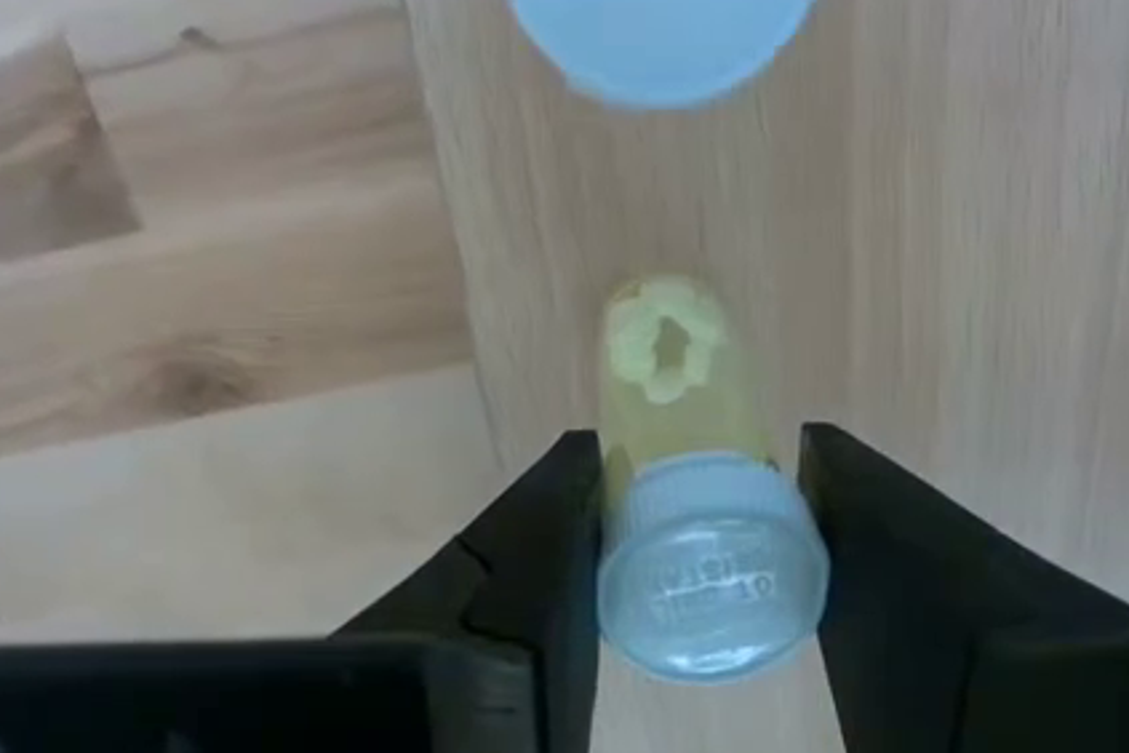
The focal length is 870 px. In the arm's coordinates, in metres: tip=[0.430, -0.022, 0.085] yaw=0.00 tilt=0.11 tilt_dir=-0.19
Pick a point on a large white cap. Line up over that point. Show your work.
Large white cap: at (713, 578)
Where the gripper would land: (691, 472)
Gap right in the image ≈ -0.003 m
Gap up in the image ≈ 0.004 m
Image right, in the arm's axes = (cos(yaw), sin(yaw)) = (cos(0.00), sin(0.00)) = (1.000, 0.000)
Image up, in the arm's axes = (-sin(yaw), cos(yaw)) = (0.000, 1.000)
Move = gap right * image right + gap up * image up = -0.003 * (1.000, 0.000) + 0.004 * (0.000, 1.000) = (-0.003, 0.004) m
Goal = tip + move = (0.430, -0.022) + (-0.003, 0.004) = (0.427, -0.018) m
Distance to move = sqrt((-0.003)^2 + 0.004^2) = 0.005 m
Lined up before the move (within 0.02 m)? 0.005 < 0.02, so yes
